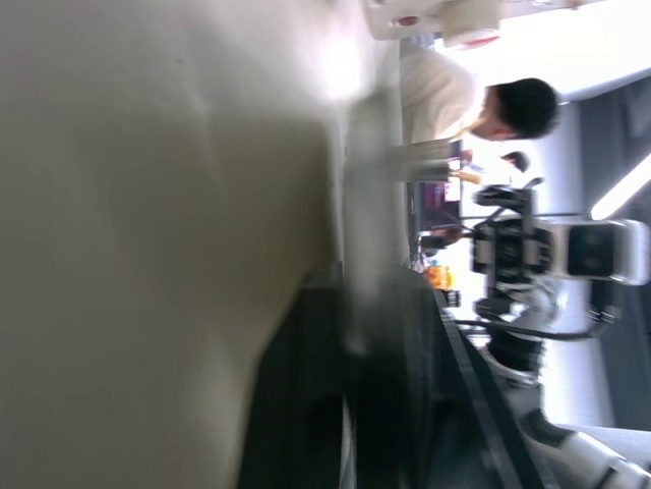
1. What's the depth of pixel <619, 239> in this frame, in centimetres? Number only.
27
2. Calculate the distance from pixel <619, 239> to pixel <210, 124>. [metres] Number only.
0.29
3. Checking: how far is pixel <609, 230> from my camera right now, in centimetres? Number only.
28
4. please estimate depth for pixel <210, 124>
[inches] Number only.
4
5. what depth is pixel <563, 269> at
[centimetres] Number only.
29
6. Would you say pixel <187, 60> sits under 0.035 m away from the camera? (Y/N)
N
